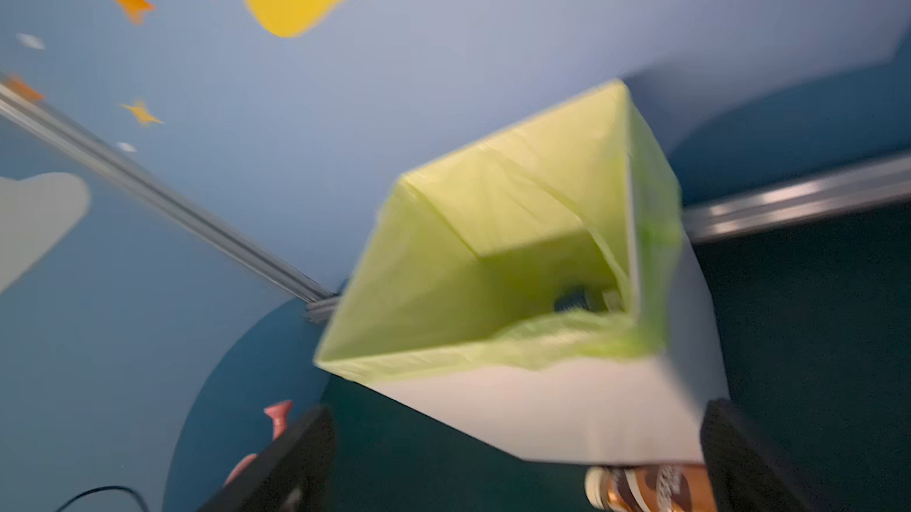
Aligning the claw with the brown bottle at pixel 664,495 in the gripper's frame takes 15 centimetres right and 30 centimetres down.
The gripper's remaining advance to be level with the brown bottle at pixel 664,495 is 15 centimetres.
